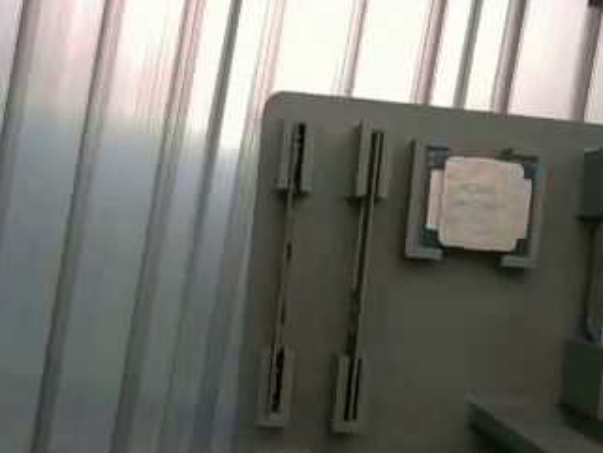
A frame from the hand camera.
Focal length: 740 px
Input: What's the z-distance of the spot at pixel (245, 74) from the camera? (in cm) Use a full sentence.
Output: The range from the camera to the spot at pixel (245, 74) is 37.6 cm.
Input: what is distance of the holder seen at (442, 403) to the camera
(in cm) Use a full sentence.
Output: In camera coordinates, the holder seen at (442, 403) has a depth of 36.8 cm.
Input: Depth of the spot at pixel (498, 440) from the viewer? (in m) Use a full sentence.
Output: Along the camera's viewing axis, the spot at pixel (498, 440) is 0.336 m out.
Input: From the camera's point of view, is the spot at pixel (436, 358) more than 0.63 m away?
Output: no
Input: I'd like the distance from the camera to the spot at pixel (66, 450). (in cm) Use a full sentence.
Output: The spot at pixel (66, 450) sits 35.9 cm from the camera.
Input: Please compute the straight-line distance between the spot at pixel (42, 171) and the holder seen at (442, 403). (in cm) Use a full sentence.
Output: Measured point to point, the spot at pixel (42, 171) and the holder seen at (442, 403) are 23.0 cm apart.
